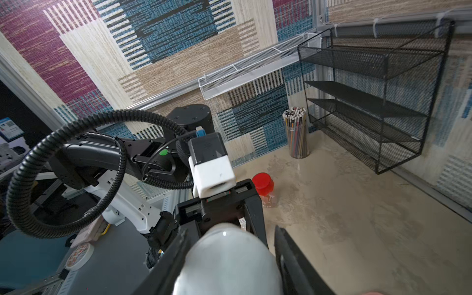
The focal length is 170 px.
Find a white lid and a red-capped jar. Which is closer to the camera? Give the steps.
White lid: pixel (79, 257), depth ~ 67.3 cm
Red-capped jar: pixel (263, 181), depth ~ 53.1 cm
Comparison: 53.1 < 67.3
Closer: red-capped jar
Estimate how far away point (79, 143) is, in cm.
31.3
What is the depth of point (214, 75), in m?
0.615
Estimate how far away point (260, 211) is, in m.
0.191
